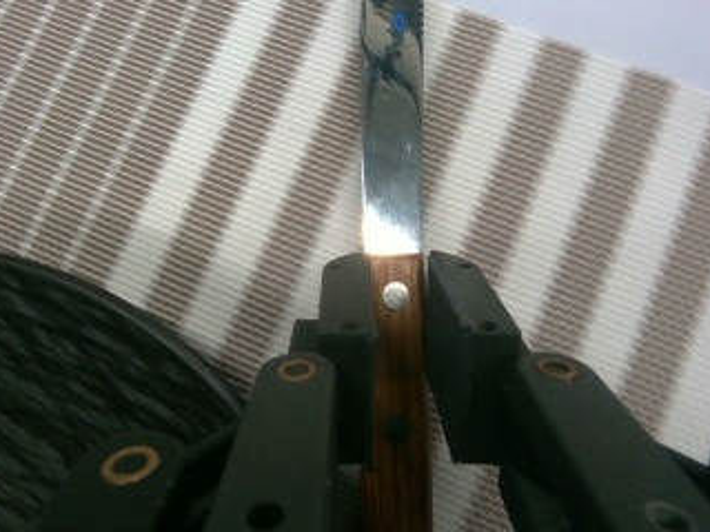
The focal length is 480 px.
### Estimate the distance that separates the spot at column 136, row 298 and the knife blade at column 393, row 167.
About 7.4 centimeters.

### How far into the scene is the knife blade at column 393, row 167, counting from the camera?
About 9.4 centimeters.

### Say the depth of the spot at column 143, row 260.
About 12.2 centimeters.

